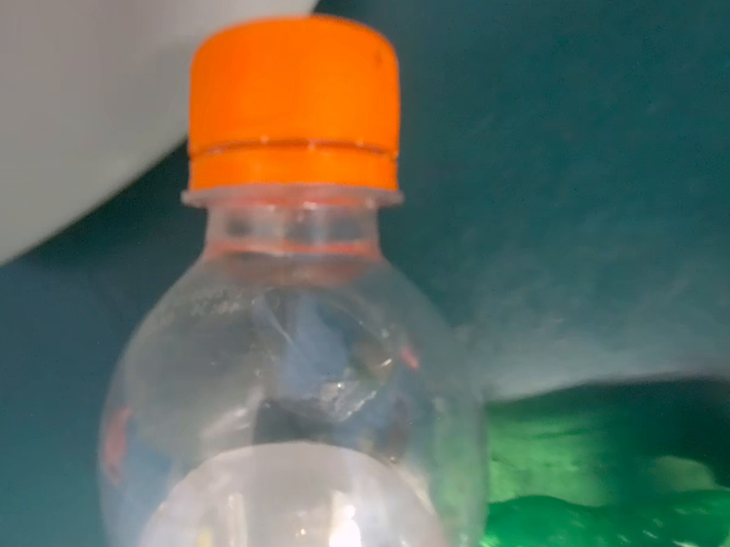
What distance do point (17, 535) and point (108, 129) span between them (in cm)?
17.3

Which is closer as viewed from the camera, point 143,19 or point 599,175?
point 143,19

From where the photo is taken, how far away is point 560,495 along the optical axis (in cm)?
13.1

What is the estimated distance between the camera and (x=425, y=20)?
130 mm

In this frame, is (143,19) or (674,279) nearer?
(143,19)

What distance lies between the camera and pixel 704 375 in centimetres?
13.0

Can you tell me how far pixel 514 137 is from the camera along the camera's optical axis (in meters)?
0.131

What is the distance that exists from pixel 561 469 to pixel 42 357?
0.611 feet

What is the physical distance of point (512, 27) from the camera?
0.130 metres

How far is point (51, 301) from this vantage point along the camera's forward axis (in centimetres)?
13.5

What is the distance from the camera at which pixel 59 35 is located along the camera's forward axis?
5.7 centimetres

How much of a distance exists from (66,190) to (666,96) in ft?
0.514

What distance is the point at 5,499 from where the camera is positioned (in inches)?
5.42

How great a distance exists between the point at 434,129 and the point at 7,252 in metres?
0.126

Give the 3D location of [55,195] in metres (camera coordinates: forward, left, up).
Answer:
(0.089, 0.077, 0.018)

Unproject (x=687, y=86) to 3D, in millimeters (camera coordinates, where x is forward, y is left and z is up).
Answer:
(129, -80, 44)

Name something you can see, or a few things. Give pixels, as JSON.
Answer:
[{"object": "orange-capped bottle", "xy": [294, 393]}]
